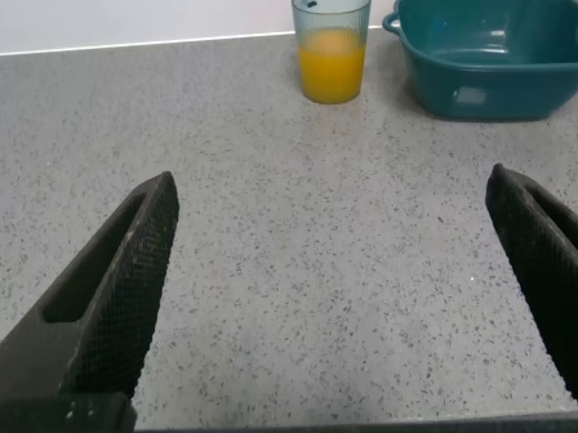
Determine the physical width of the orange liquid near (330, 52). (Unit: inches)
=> 2.7 inches or so.
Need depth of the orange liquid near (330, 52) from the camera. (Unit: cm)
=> 43.9 centimeters.
